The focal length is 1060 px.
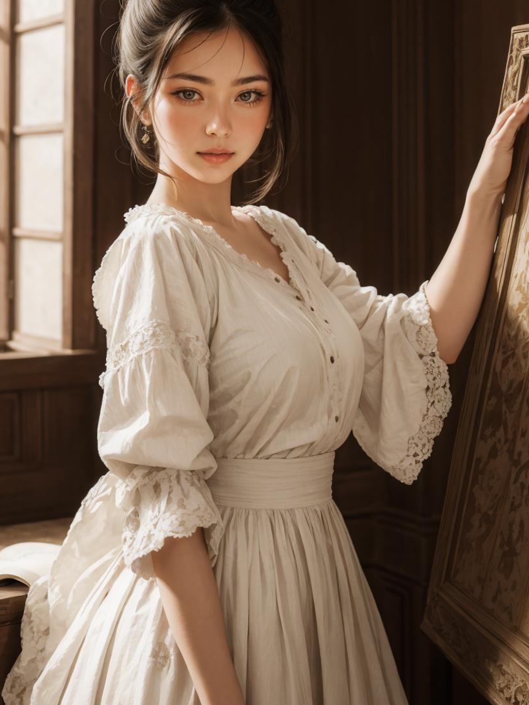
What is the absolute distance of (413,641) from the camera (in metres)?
2.93

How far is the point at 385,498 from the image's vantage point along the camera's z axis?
3070mm

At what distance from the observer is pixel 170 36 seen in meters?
1.73

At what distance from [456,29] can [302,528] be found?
1581 millimetres

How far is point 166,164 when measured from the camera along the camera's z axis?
1.88 meters

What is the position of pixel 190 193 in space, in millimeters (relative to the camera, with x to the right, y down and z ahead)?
(-132, -285, 1887)

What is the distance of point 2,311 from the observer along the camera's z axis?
9.51 ft

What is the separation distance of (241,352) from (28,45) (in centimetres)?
153

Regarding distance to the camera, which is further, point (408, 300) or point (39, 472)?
point (39, 472)

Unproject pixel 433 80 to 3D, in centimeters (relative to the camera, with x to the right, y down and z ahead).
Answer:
(45, -72, 281)

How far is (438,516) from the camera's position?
289cm

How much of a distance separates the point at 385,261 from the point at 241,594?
60.2 inches

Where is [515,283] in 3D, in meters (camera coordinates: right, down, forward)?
(0.43, -0.12, 1.83)

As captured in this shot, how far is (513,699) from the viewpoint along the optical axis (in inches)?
64.4

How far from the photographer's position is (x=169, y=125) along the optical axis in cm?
178

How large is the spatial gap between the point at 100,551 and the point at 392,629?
1.33m

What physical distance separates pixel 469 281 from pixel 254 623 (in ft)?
2.37

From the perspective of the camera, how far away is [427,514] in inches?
115

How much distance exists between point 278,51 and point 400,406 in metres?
0.68

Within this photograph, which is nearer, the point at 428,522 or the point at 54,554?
the point at 54,554

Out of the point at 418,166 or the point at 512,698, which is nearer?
the point at 512,698

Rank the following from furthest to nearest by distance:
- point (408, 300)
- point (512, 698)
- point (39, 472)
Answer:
point (39, 472) > point (408, 300) > point (512, 698)

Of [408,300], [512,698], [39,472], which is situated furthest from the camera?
[39,472]
